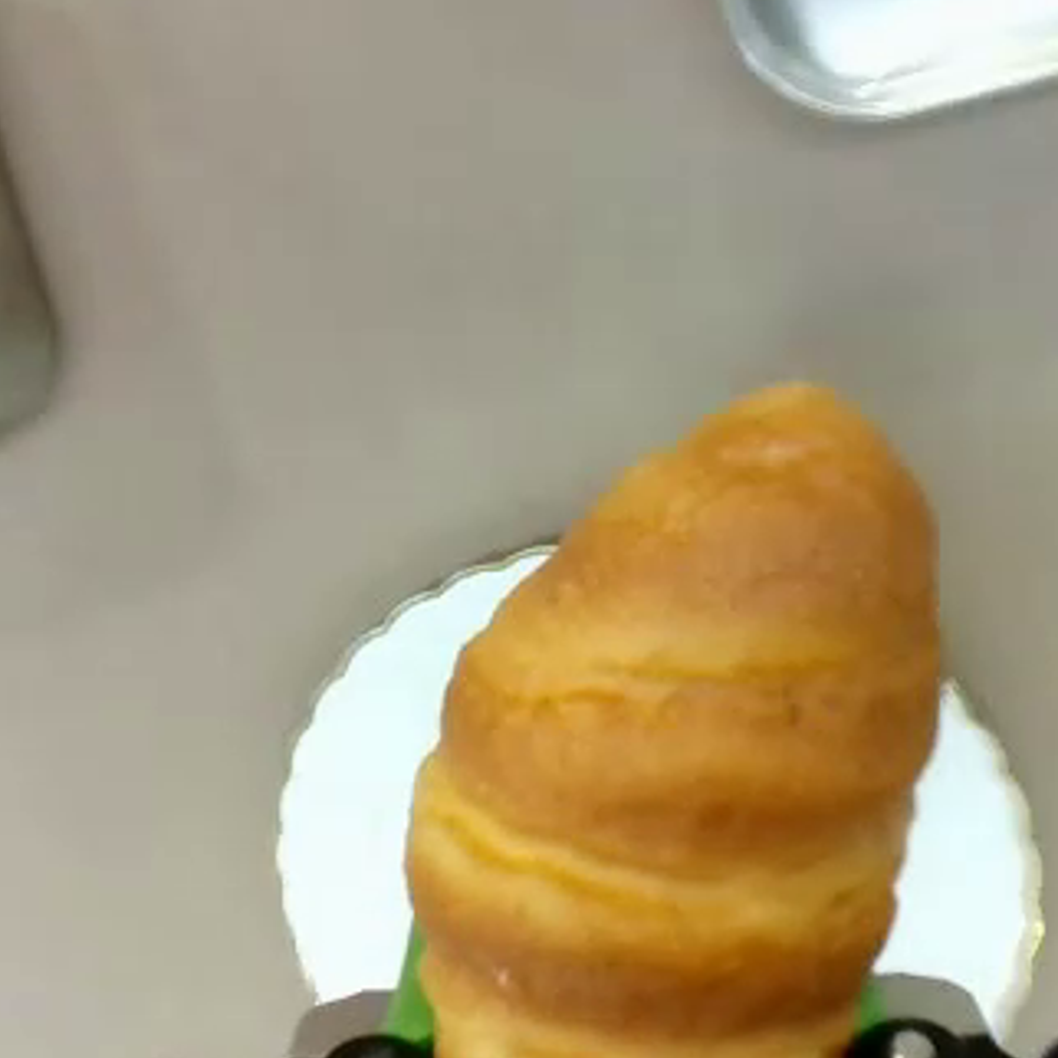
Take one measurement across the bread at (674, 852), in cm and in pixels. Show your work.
True size ≈ 4.5 cm
Edge pixels: (415, 792), (892, 903)
Size in the image = √((892 - 415)² + (903 - 792)²) = 490 px
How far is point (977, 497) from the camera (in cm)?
29.0
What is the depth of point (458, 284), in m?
0.304
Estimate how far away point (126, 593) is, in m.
0.352
